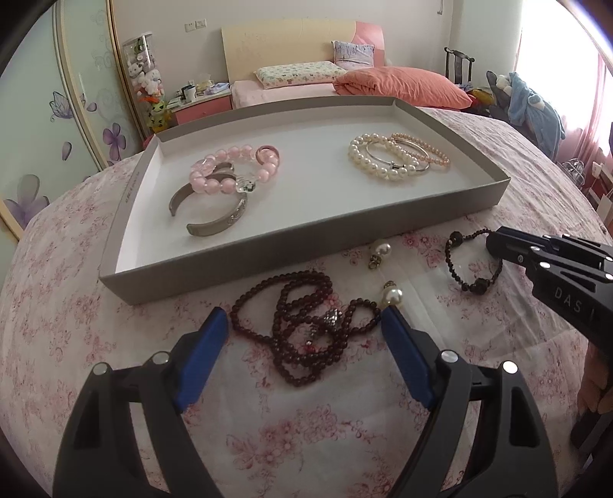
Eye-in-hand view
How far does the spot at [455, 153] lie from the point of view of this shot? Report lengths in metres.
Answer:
around 0.207 m
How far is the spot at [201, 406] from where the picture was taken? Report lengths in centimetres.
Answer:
around 9.1 cm
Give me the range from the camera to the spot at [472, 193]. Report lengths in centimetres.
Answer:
around 13.9 cm
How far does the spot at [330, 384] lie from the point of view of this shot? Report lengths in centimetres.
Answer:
around 9.9 cm
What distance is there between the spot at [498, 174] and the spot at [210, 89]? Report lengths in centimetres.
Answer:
around 193.7 cm
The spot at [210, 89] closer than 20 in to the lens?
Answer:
no
